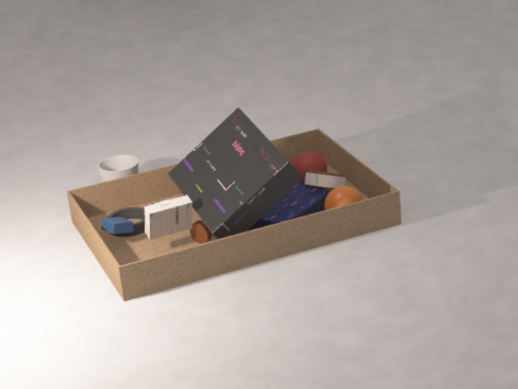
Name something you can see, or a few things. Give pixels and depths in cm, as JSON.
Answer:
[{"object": "can", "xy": [324, 180], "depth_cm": 271.3}]

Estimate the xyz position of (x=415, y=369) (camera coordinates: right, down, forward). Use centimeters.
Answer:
(26.4, 29.4, 217.5)

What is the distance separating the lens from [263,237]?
254.6 cm

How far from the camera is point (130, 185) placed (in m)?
2.837

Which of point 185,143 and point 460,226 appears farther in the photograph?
point 185,143

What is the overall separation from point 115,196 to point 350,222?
0.550m

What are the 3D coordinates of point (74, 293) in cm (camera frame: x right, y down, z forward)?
(-36.3, 19.4, 252.8)

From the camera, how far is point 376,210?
262.5 cm

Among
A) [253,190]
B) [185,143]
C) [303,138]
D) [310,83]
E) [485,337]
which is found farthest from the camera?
[310,83]

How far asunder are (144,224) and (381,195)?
508 millimetres

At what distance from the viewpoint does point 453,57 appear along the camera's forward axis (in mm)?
3524

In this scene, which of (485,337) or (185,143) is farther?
(185,143)

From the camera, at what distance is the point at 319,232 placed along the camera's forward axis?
259.2cm

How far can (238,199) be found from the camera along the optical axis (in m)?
2.564

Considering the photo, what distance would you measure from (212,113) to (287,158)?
42.3 cm

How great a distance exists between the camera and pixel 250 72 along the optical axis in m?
3.576

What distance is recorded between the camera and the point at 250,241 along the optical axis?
2538mm

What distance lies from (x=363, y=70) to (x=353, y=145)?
51.0cm
